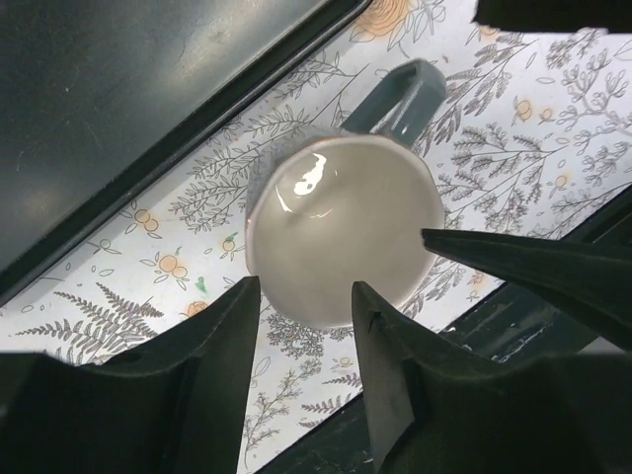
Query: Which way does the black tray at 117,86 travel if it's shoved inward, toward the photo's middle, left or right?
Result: right
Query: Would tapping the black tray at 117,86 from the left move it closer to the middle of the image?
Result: yes
